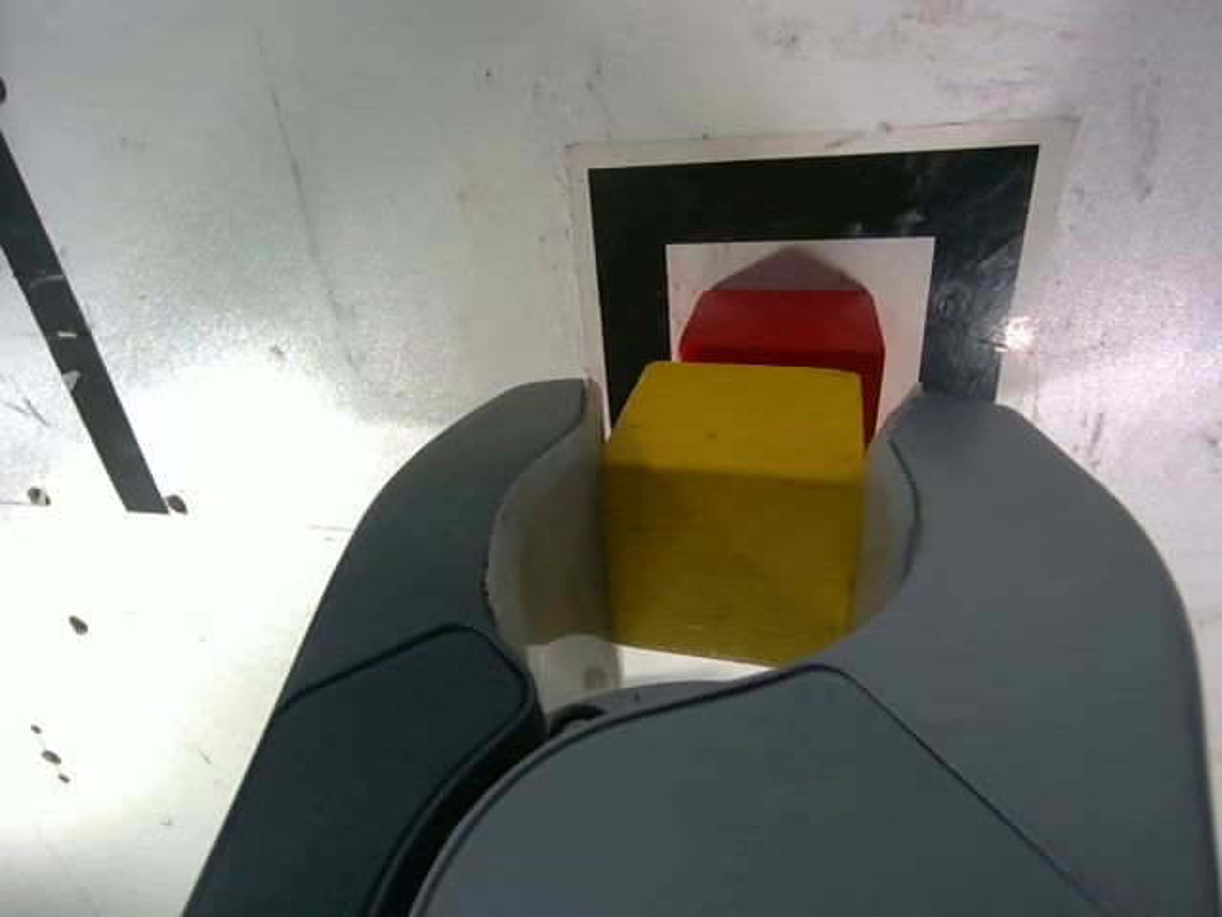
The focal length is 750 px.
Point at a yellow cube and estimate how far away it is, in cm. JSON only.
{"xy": [732, 463], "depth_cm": 10.8}
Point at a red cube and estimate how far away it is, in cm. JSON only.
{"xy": [821, 329], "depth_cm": 15.2}
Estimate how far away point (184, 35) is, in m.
0.184
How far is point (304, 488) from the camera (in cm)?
24.7
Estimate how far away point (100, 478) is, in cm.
26.9
